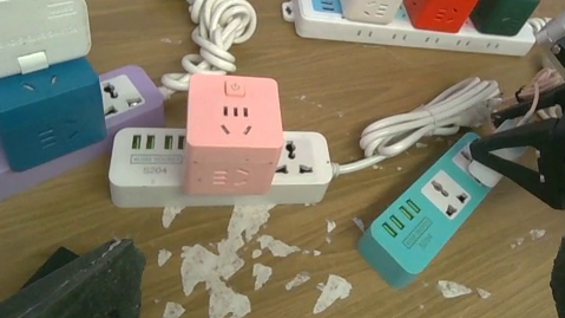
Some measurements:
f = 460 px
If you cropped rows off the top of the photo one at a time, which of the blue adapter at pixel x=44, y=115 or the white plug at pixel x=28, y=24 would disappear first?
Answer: the white plug
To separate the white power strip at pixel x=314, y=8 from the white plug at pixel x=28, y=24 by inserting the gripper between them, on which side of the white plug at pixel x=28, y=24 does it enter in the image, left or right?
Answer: right
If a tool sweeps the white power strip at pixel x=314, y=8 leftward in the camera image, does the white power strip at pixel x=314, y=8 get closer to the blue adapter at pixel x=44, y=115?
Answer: yes
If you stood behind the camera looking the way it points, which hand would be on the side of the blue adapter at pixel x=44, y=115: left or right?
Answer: left
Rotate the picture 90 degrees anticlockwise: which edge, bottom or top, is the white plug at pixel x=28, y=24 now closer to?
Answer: bottom
